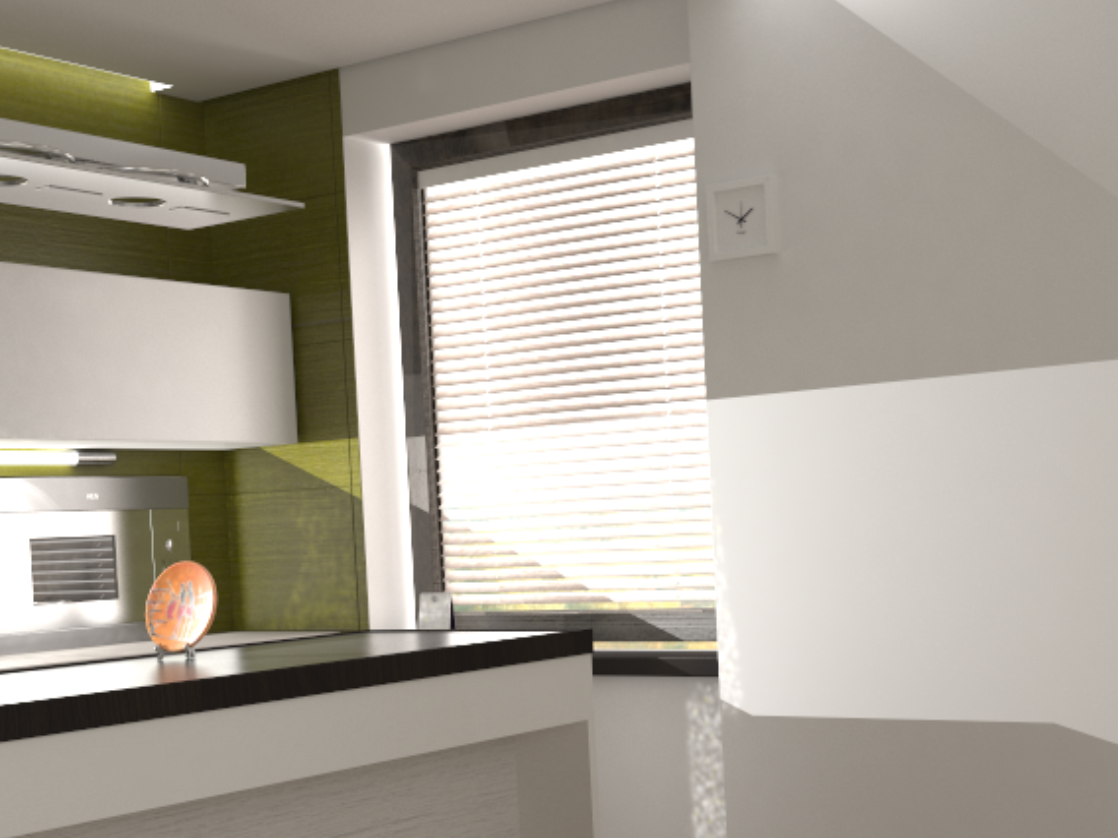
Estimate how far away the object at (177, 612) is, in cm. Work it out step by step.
Edges: (181, 561), (181, 652)
Physical size ≈ 18.1 cm
Size in the image = 652 − 561 = 91 px
Focal length ≈ 1750 px
Depth = focal length × physical size ÷ size in the image = 1750 × 18.1 ÷ 91 = 348.1 cm
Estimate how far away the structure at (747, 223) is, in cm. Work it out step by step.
Edges: (744, 181), (744, 257)
Physical size ≈ 17.8 cm
Size in the image = 257 − 181 = 76 px
Depth = focal length × physical size ÷ size in the image = 1750 × 17.8 ÷ 76 = 409.9 cm
